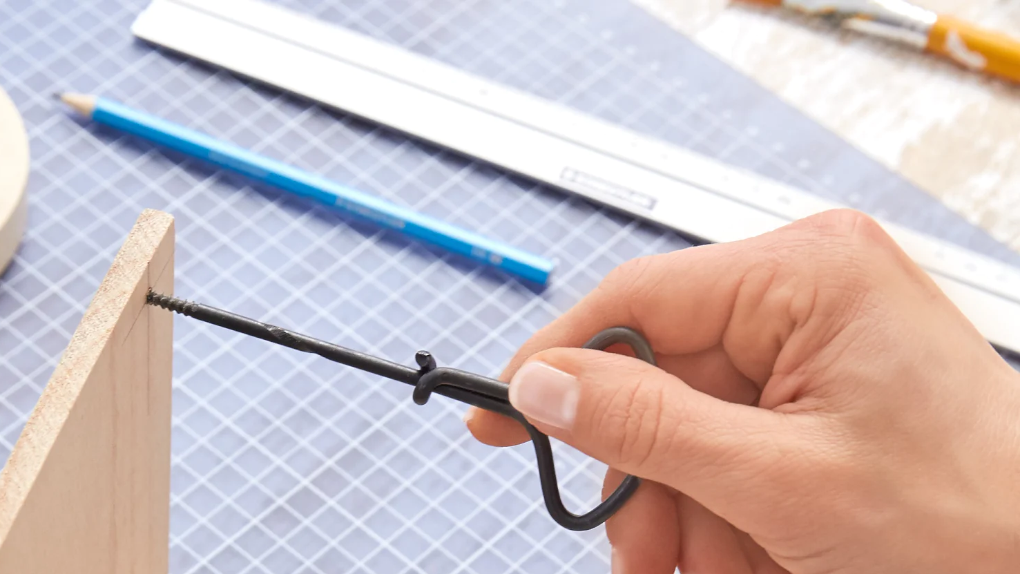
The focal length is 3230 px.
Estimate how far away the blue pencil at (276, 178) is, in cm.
94.0
